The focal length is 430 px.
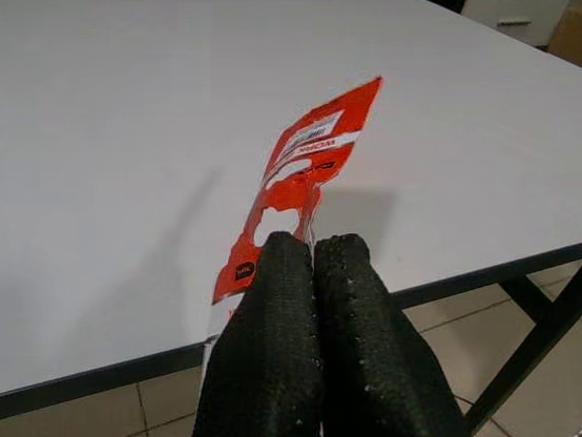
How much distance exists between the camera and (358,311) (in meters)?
0.068

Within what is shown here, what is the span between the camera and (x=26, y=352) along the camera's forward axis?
0.158 metres

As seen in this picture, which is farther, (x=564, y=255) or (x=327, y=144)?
(x=564, y=255)

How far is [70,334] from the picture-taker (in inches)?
6.53

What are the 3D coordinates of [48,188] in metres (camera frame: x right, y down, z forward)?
(-0.136, -0.017, 0.234)

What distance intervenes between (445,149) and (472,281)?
0.119m

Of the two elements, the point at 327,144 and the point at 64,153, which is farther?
the point at 64,153

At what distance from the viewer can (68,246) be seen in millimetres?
202

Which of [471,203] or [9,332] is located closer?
[9,332]

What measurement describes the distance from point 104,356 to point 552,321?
520mm

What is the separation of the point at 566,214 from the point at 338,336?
24.7 centimetres

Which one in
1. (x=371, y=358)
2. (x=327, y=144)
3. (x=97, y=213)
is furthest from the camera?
(x=97, y=213)

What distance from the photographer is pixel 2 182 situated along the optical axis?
0.234 meters

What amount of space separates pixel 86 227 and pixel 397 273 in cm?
15.7

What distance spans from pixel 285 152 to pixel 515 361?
0.555 metres

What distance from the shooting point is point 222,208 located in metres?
0.233

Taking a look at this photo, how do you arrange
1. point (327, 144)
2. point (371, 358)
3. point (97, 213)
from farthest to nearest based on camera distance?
point (97, 213) > point (327, 144) > point (371, 358)

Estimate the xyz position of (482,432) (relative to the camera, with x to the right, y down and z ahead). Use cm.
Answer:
(38.2, 42.7, 85.9)

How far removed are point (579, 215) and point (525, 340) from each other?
0.360m

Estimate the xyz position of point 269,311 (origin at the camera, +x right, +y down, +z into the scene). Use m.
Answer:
(-0.003, 0.014, 0.066)

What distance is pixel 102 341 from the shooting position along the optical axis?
0.165 metres

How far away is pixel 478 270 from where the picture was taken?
0.208 metres

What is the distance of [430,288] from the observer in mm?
205
